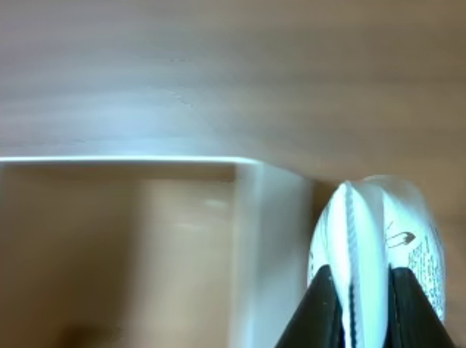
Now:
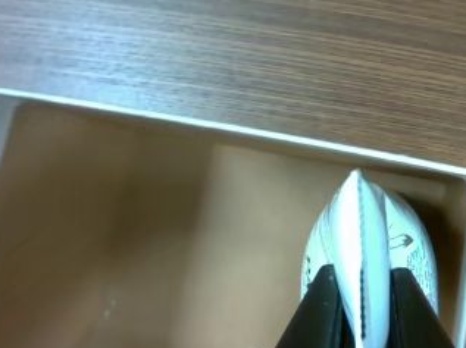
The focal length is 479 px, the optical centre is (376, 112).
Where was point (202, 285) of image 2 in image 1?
[137, 283]
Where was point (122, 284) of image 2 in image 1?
[83, 291]
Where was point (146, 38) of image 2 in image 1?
[86, 114]
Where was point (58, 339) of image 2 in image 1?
[35, 332]
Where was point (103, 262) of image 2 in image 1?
[67, 276]
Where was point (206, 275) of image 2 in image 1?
[140, 275]
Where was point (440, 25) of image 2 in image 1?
[286, 64]
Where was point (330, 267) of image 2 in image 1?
on the gripper
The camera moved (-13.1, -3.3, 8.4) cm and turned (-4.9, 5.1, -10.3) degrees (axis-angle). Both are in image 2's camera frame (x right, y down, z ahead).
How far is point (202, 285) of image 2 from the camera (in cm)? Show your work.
Same point in image 1: (137, 283)
Lens distortion: small
Corrected for the turn = (137, 283) rotated by (4.9, -5.1, 10.3) degrees = (63, 196)
Shift in x = 63 − 202 = -139 px
Pixels from centre = 63 − 376 = -313 px
Depth = (focal length × move right − pixels from centre × move ahead) / shift = (479 × (-13.1) − (-313) × 8.4) / (-139) = (-6274.9 − (-2629.2)) / (-139) = -3645.7 / (-139) = 26.2 cm
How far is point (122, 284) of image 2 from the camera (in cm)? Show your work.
Same point in image 1: (83, 291)
Lens distortion: small
Corrected for the turn = (83, 291) rotated by (4.9, -5.1, 10.3) degrees = (4, 195)
Shift in x = 4 − 122 = -118 px
Pixels from centre = 4 − 376 = -372 px
Depth = (focal length × move right − pixels from centre × move ahead) / shift = (479 × (-13.1) − (-372) × 8.4) / (-118) = (-6274.9 − (-3124.8)) / (-118) = -3150.1 / (-118) = 26.7 cm
